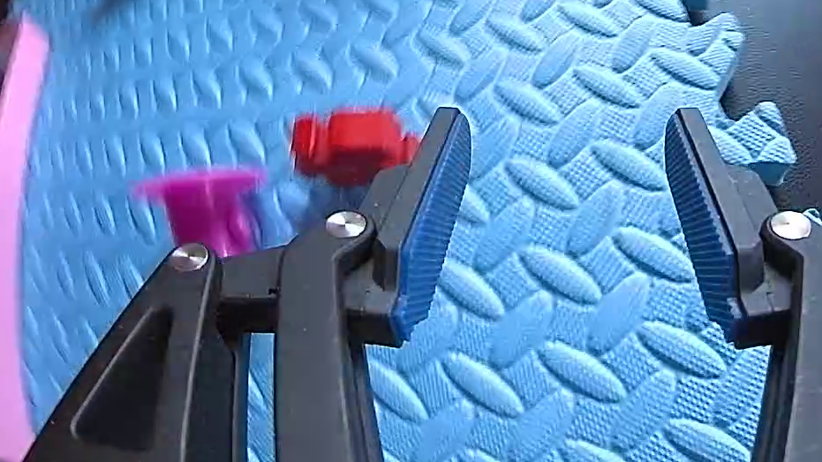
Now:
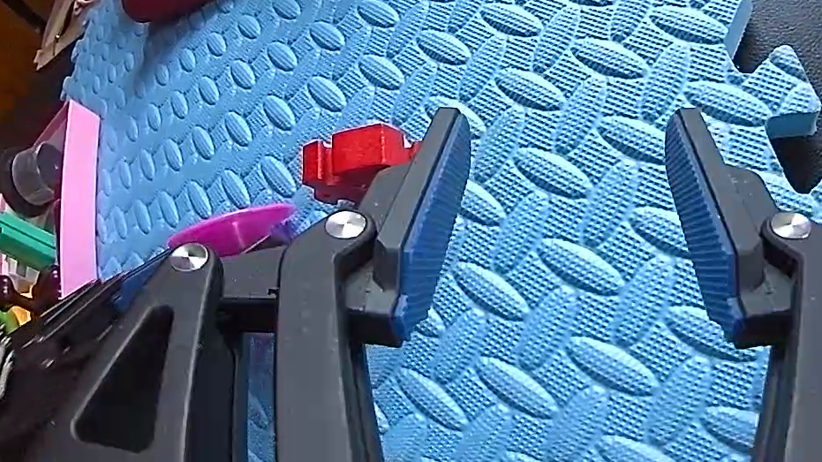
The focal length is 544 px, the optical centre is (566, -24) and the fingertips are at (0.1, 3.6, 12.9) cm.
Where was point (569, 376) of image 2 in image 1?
[539, 379]
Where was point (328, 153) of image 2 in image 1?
[323, 134]
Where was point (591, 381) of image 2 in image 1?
[559, 385]
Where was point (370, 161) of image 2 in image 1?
[364, 148]
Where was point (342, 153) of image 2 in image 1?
[338, 136]
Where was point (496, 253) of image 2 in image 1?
[475, 255]
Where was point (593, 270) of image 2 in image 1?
[573, 280]
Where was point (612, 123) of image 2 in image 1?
[603, 146]
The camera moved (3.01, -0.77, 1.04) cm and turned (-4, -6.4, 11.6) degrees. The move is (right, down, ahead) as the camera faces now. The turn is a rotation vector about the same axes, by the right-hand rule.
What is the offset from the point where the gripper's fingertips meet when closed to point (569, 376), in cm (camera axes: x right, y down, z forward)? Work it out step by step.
Same point in image 1: (539, 379)
Lens distortion: too large to triangulate
Estimated depth ≈ 13.2 cm
Right of the camera ≈ 0.1 cm
Down from the camera ≈ 12.1 cm
From the fingertips = (right, down, depth) - fingertips = (0.1, 12.1, 13.2) - (0.1, 3.6, 12.9) = (0.0, 8.5, 0.3) cm
Between the fingers? no
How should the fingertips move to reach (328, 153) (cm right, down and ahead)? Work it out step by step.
Same point in image 1: (323, 134)
Lens distortion: significant, but it mostly cancels in the depth
Corrected for the turn = (323, 134) rotated by (4, 6.4, -11.6) degrees = (427, 125)
Parallax in x = 427 - 328 = 99 px
Pixels from centre = 427 - 566 = -139 px
Depth = (focal length × move right - pixels from centre × move ahead) / parallax = (544 × 3.01 - (-139) × 1.04) / 99 = (1637.44 - (-144.56)) / 99 = 1782 / 99 = 18.0 cm
Right of the camera ≈ -8.8 cm
Down from the camera ≈ 6.5 cm
From the fingertips = (right, down, depth) - fingertips = (-8.8, 6.5, 18.0) - (0.1, 3.6, 12.9) = (-8.9, 2.9, 5.1) cm
Between the fingers? no
